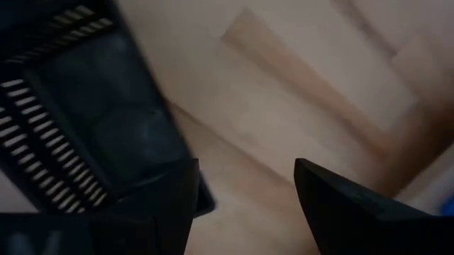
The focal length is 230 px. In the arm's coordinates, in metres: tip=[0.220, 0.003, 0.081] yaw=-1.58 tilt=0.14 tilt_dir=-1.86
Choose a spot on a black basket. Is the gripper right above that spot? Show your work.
Black basket: at (89, 131)
Spot straight below the gripper: (226, 111)
Offset right in the picture ≈ -0.113 m
Offset up in the picture ≈ -0.012 m
Picture right, in the arm's axes = (cos(yaw), sin(yaw)) = (cos(-1.58), sin(-1.58)) = (-0.009, -1.000)
Picture up, in the arm's axes = (-sin(yaw), cos(yaw)) = (1.000, -0.009)
Move = offset right * picture right + offset up * picture up = -0.113 * (-0.009, -1.000) + (-0.012) * (1.000, -0.009) = (-0.011, 0.113) m
New position = tip + move = (0.220, 0.003) + (-0.011, 0.113) = (0.209, 0.116) m
Distance to move = sqrt((-0.011)^2 + 0.113^2) = 0.114 m
Lined up (within 0.02 m)? 0.114 >= 0.02, so no
